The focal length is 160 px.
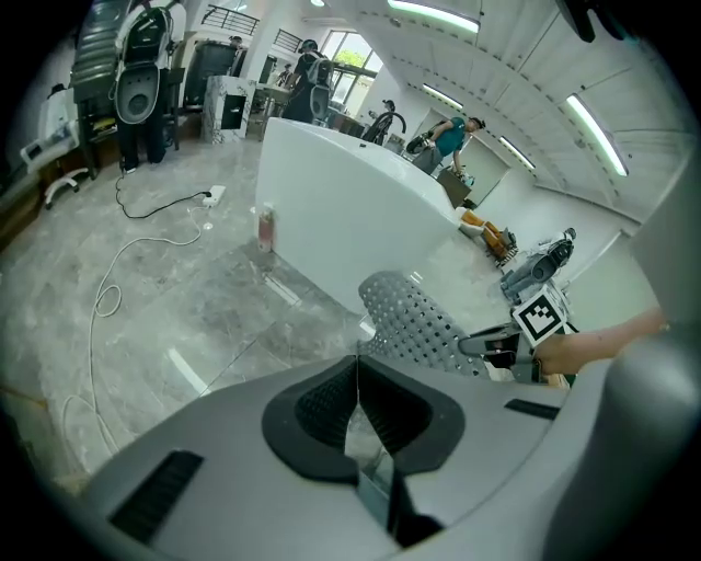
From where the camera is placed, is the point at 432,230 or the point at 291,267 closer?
the point at 432,230

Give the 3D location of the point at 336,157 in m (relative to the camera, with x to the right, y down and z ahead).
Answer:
(-0.049, -0.355, 0.422)

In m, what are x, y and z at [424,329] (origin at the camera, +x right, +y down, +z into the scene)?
(0.164, 0.119, 0.357)

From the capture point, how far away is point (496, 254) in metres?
3.627

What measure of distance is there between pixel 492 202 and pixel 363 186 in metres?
6.583

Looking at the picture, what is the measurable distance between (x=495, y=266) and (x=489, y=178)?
3.500 m

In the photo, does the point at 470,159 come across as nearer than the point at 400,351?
No

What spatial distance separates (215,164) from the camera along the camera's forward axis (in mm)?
1037

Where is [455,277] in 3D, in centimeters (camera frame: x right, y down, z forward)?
(109.9, -0.3, 162.9)

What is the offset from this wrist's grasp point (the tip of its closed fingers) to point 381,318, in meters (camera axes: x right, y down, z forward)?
(0.069, 0.056, 0.328)

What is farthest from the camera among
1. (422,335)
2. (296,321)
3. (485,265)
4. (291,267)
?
(485,265)

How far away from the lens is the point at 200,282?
1.781ft

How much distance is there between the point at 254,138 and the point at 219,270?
2.392 meters

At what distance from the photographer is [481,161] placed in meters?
4.013

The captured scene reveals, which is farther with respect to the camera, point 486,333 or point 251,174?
point 251,174

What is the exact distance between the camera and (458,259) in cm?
206.5

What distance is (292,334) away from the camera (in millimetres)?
611

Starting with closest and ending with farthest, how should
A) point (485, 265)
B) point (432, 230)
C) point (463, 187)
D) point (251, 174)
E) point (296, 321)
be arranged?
point (432, 230), point (296, 321), point (251, 174), point (463, 187), point (485, 265)

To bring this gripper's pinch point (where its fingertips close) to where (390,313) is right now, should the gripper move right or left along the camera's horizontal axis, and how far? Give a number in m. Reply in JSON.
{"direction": "right", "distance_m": 0.089}

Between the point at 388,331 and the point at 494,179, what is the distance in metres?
6.959

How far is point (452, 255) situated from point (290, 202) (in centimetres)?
214.3

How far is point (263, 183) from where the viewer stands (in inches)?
22.99

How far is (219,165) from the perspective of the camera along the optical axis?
1050mm

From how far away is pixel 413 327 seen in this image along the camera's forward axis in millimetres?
375

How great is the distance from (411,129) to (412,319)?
21.177ft

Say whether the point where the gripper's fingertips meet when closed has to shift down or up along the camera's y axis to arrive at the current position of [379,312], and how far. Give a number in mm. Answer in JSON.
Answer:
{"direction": "down", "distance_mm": 43}

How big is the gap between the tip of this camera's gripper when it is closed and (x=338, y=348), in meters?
0.603
